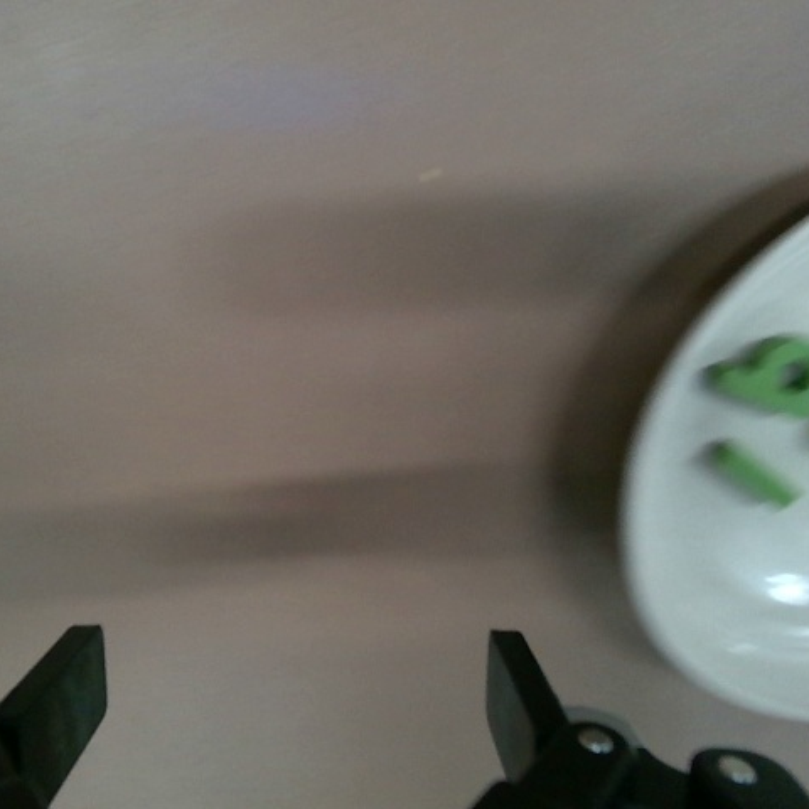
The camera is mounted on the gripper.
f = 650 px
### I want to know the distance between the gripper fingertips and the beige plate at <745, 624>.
Distance from the fingertips to the beige plate at <745, 624>: 17.5 cm.

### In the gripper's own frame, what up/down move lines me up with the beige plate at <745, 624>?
You'd move 2.8 cm down.

